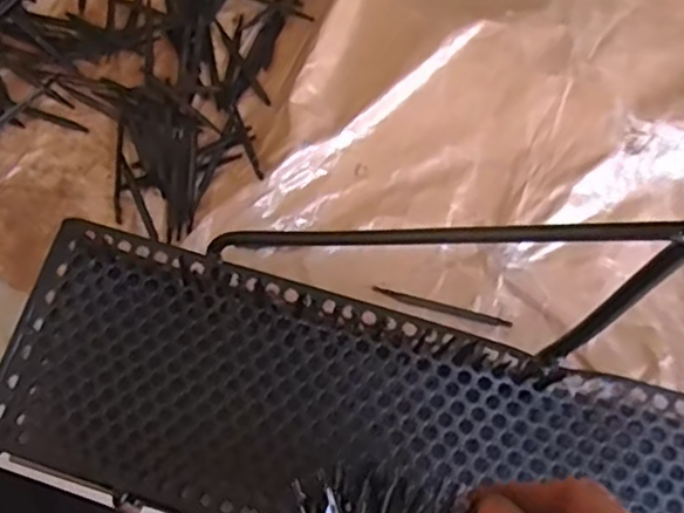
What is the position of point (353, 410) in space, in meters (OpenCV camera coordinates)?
(0.005, 0.086, 0.403)

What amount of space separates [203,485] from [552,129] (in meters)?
0.365

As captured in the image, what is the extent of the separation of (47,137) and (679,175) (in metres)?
0.483

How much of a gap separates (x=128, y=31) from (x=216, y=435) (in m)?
0.358

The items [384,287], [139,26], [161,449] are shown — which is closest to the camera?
[161,449]

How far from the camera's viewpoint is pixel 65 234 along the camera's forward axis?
16.51 inches

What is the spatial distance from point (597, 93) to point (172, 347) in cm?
37.1

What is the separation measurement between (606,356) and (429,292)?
0.123 metres

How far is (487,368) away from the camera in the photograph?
42.3 centimetres

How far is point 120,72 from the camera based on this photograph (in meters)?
0.562

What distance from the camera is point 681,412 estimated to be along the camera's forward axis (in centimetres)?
42.8

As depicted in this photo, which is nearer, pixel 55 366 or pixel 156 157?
pixel 55 366

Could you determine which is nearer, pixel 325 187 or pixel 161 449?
pixel 161 449

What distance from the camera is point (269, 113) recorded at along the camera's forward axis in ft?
1.839

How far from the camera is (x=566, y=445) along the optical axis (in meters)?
0.418

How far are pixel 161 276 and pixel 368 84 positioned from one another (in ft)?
0.772

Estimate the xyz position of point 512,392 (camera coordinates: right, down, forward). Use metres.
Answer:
(0.094, 0.077, 0.423)

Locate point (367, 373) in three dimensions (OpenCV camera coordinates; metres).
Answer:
(0.013, 0.066, 0.412)

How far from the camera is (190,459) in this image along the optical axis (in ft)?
1.266

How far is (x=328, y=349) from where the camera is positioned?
41.4 cm

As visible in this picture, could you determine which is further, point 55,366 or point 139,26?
point 139,26

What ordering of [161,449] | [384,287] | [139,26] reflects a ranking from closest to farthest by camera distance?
1. [161,449]
2. [384,287]
3. [139,26]

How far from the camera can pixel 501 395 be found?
421 mm
